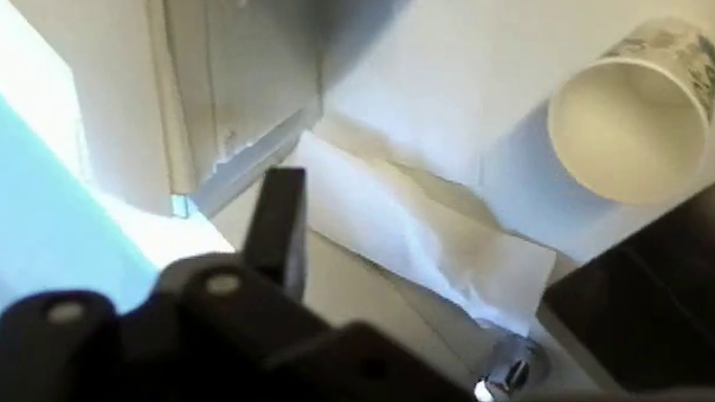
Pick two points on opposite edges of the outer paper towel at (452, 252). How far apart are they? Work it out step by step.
Physical size ≈ 21.3 cm
Opposite edges: (308, 174), (540, 299)
Size in pixels = √((540 − 308)² + (299 − 174)²) = 264 px
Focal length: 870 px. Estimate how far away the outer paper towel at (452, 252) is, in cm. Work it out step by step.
Depth = focal length × physical size ÷ size in pixels = 870 × 21.3 ÷ 264 = 70.2 cm
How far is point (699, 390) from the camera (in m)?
0.845
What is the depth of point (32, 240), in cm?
94.7
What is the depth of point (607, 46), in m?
0.584
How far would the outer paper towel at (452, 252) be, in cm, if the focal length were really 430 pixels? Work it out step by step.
Depth = focal length × physical size ÷ size in pixels = 430 × 21.3 ÷ 264 = 34.7 cm
